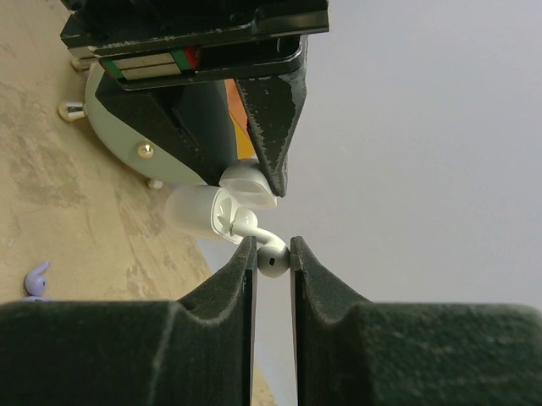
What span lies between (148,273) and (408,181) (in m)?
0.429

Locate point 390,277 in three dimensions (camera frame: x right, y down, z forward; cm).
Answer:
(19.7, 12.1, 57.2)

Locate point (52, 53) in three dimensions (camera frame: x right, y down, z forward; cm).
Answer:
(-30.0, -20.6, 44.0)

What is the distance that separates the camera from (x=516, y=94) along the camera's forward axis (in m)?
0.528

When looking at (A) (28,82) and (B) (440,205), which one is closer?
(A) (28,82)

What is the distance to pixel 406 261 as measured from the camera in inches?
22.31

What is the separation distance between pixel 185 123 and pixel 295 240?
0.206 feet

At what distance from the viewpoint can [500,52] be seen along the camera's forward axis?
0.528 meters

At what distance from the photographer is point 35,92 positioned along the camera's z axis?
37.2 centimetres

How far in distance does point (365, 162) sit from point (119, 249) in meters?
0.402

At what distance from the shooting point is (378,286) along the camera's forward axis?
1.888 feet

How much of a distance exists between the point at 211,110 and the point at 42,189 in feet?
0.876

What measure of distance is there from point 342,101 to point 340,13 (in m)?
0.150

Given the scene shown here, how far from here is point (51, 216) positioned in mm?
312

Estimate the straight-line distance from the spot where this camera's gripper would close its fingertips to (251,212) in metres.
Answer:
0.026

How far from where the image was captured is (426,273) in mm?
563

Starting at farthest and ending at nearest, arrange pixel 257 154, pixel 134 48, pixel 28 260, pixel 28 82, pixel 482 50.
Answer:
pixel 482 50 > pixel 28 82 > pixel 28 260 > pixel 257 154 > pixel 134 48

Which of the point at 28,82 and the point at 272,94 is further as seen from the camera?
the point at 28,82

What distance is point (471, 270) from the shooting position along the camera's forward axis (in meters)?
0.552

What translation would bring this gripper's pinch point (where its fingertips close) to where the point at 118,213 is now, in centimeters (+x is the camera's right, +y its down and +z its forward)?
(-19.6, -0.8, 26.3)

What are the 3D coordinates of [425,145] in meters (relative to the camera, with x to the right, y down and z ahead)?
(0.249, -0.103, 0.553)

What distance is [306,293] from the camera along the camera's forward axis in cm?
8.3

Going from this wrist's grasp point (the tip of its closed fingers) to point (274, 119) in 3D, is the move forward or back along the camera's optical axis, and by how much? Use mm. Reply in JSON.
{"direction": "back", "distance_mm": 37}

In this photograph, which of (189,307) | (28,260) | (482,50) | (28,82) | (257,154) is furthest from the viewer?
(482,50)

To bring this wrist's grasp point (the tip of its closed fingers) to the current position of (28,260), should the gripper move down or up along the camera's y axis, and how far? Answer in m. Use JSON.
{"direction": "down", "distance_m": 0.028}

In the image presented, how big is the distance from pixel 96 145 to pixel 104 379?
0.471 meters
